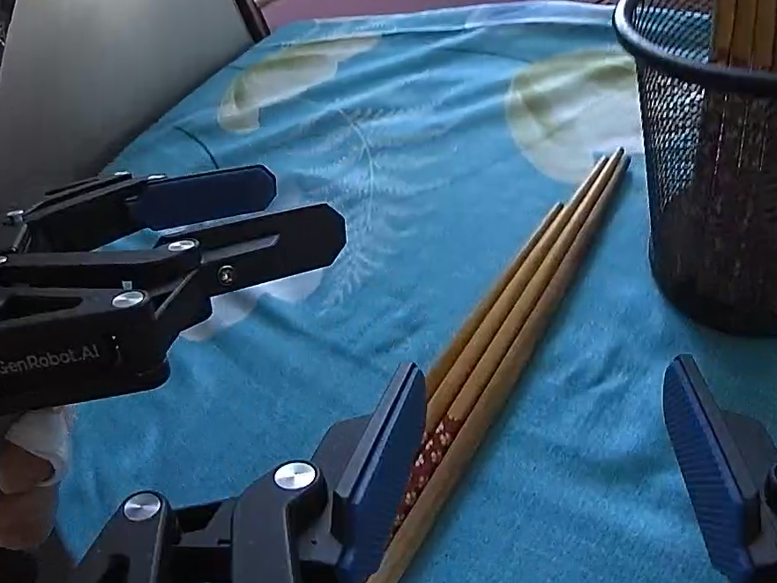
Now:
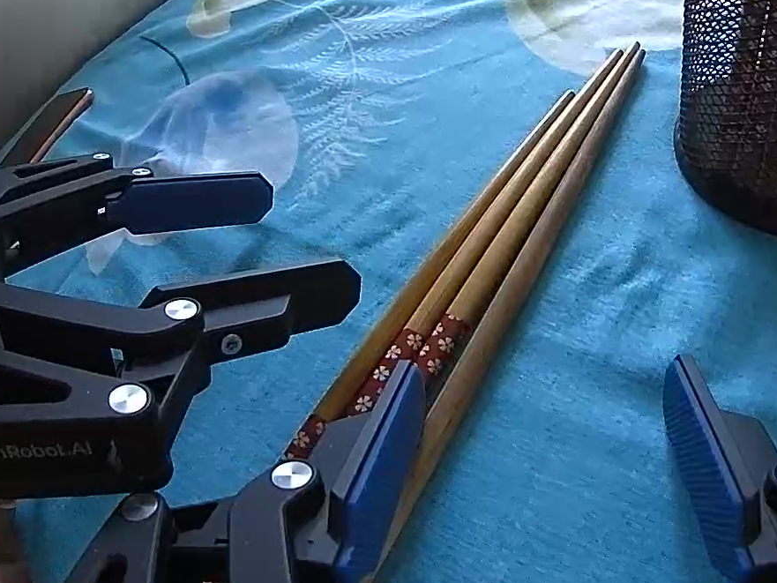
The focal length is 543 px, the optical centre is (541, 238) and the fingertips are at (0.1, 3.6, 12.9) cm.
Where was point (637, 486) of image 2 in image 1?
[596, 554]
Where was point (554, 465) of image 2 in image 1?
[530, 535]
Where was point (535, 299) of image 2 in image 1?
[519, 397]
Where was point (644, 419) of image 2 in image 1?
[604, 501]
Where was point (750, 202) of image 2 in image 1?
[711, 306]
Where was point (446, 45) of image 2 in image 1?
[452, 153]
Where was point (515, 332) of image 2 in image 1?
[500, 426]
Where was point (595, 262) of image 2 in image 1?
[573, 366]
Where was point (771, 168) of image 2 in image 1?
[726, 277]
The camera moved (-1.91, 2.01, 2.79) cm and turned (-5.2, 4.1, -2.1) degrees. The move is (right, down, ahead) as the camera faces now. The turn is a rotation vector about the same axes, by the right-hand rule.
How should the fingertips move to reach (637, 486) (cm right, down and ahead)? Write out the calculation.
Match in image 1: (596, 554)
Lens distortion: large, but it mostly cancels out here
With the camera's turn undone = (596, 554) rotated by (5.2, -4.1, 2.1) degrees = (545, 491)
Disparity in x = 545 - 637 = -92 px
Pixels from centre = 545 - 541 = 4 px
Depth = (focal length * move right - pixels from centre * move ahead) / disparity = (543 * (-1.91) - 4 * 2.79) / (-92) = (-1037.13 - 11.16) / (-92) = -1048.29 / (-92) = 11.4 cm
Right of the camera: about 2.2 cm
Down from the camera: about 5.7 cm
From the fingertips = (right, down, depth) - fingertips = (2.2, 5.7, 11.4) - (0.1, 3.6, 12.9) = (2.1, 2.1, -1.5) cm
If I closed now, would that point be between the fingertips? maybe
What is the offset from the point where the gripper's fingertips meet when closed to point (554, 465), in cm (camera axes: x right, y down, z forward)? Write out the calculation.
Match in image 1: (530, 535)
Lens distortion: large, but it mostly cancels out here
With the camera's turn undone = (530, 535) rotated by (5.2, -4.1, 2.1) degrees = (483, 474)
Disparity in x = 483 - 554 = -71 px
Pixels from centre = 483 - 541 = -58 px
Depth = (focal length * move right - pixels from centre * move ahead) / disparity = (543 * (-1.91) - (-58) * 2.79) / (-71) = (-1037.13 - (-161.82)) / (-71) = -875.31 / (-71) = 12.3 cm
Right of the camera: about 0.3 cm
Down from the camera: about 5.5 cm
From the fingertips = (right, down, depth) - fingertips = (0.3, 5.5, 12.3) - (0.1, 3.6, 12.9) = (0.2, 1.9, -0.6) cm
If I closed now, would that point be between the fingertips? maybe
